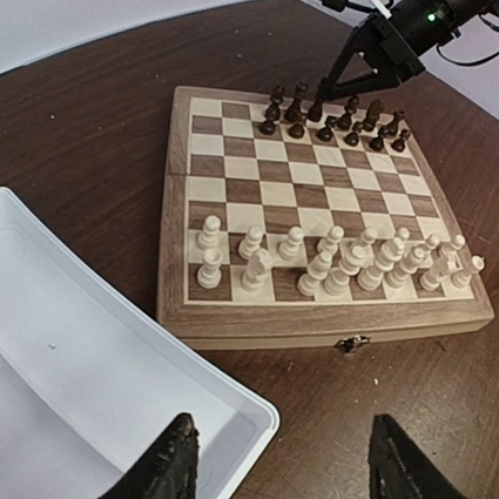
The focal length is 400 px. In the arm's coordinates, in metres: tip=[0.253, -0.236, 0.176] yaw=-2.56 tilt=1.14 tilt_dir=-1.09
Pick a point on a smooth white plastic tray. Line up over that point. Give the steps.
Smooth white plastic tray: at (36, 382)
Spot straight below the gripper: (232, 472)
Offset right in the picture ≈ -0.132 m
Offset up in the picture ≈ 0.041 m
Picture right, in the arm's axes = (cos(yaw), sin(yaw)) = (cos(-2.56), sin(-2.56)) = (-0.836, -0.549)
Picture up, in the arm's axes = (-sin(yaw), cos(yaw)) = (0.549, -0.836)
Move = offset right × picture right + offset up × picture up = -0.132 × (-0.836, -0.549) + 0.041 × (0.549, -0.836) = (0.133, 0.038) m
New position = tip + move = (0.253, -0.236) + (0.133, 0.038) = (0.386, -0.198) m
Distance to move = √(0.133² + 0.038²) = 0.138 m
Lined up before the move (within 0.02 m)? 0.138 ≥ 0.02, so no
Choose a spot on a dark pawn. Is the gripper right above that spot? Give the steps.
Dark pawn: at (295, 110)
Spot straight below the gripper: (232, 472)
Offset right in the picture ≈ 0.037 m
Offset up in the picture ≈ 0.341 m
Picture right, in the arm's axes = (cos(yaw), sin(yaw)) = (cos(-2.56), sin(-2.56)) = (-0.836, -0.549)
Picture up, in the arm's axes = (-sin(yaw), cos(yaw)) = (0.549, -0.836)
Move = offset right × picture right + offset up × picture up = 0.037 × (-0.836, -0.549) + 0.341 × (0.549, -0.836) = (0.156, -0.305) m
New position = tip + move = (0.253, -0.236) + (0.156, -0.305) = (0.409, -0.541) m
Distance to move = √(0.156² + (-0.305)²) = 0.343 m
Lined up (within 0.02 m)? 0.343 ≥ 0.02, so no
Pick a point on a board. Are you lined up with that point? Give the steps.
Board: at (276, 182)
Spot straight below the gripper: (232, 472)
Offset right in the picture ≈ 0.023 m
Offset up in the picture ≈ 0.240 m
Picture right, in the arm's axes = (cos(yaw), sin(yaw)) = (cos(-2.56), sin(-2.56)) = (-0.836, -0.549)
Picture up, in the arm's axes = (-sin(yaw), cos(yaw)) = (0.549, -0.836)
Move = offset right × picture right + offset up × picture up = 0.023 × (-0.836, -0.549) + 0.240 × (0.549, -0.836) = (0.113, -0.213) m
New position = tip + move = (0.253, -0.236) + (0.113, -0.213) = (0.366, -0.449) m
Distance to move = √(0.113² + (-0.213)²) = 0.241 m
Lined up (within 0.02 m)? 0.241 ≥ 0.02, so no
